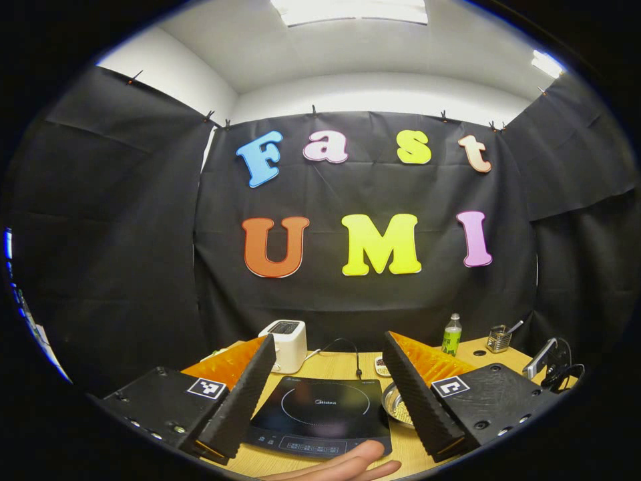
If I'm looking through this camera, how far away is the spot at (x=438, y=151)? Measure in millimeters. 902 millimeters.
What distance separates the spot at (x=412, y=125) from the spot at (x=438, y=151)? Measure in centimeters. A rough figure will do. 23 centimeters.
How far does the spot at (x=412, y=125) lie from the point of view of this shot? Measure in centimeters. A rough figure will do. 96 centimeters.
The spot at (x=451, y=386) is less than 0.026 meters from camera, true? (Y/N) N.
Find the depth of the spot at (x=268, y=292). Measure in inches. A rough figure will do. 34 inches.
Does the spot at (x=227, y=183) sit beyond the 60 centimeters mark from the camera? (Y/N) Y.
